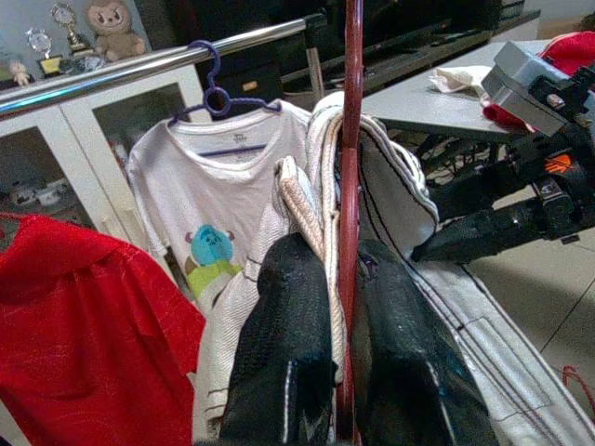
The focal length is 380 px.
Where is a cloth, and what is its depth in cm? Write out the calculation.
Location: (459, 78)
Edge pixels: (460, 67), (460, 90)
Span in the image = 90 − 67 = 23 px
Physical span ≈ 5.0 cm
Distance from the camera = focal length × physical span / span in the image = 380 × 5.0 / 23 = 82.6 cm
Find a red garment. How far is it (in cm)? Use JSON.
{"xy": [99, 343], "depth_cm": 51.6}
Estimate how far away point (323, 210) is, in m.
0.087
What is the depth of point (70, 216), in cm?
99.1
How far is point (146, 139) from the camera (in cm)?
59.7
